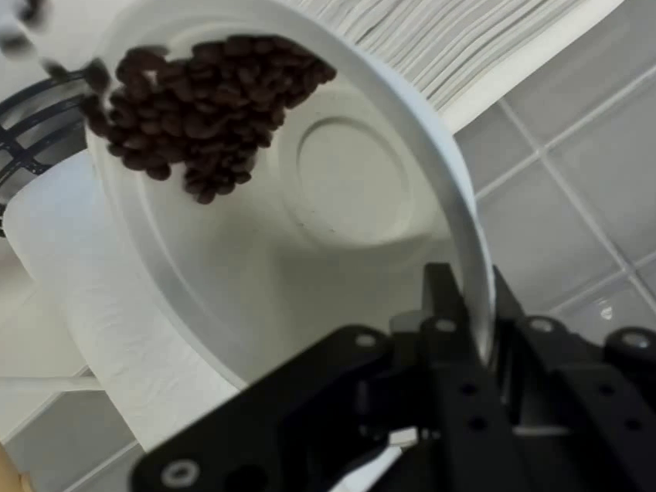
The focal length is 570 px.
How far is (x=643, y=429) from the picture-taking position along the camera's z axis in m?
0.085

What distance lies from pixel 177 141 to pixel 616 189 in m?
0.296

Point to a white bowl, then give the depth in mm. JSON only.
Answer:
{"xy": [352, 174], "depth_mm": 208}

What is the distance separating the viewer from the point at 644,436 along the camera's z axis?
83mm

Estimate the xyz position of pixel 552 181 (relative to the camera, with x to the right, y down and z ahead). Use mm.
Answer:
(157, -45, 389)

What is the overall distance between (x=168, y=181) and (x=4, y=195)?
20.5cm

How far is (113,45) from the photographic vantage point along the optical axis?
17.5cm

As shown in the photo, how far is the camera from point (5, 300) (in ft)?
2.089

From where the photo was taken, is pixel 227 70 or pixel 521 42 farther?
pixel 521 42

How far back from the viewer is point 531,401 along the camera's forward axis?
0.371 feet

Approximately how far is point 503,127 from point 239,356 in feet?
0.871

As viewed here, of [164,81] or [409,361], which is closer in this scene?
[409,361]

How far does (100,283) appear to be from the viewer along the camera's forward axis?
35.5 cm

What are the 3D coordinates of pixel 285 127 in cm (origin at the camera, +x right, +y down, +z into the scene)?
(-1.6, -4.5, 21.3)

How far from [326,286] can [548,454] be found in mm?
148

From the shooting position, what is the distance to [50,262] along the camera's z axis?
0.366 m

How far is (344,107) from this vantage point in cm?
19.4
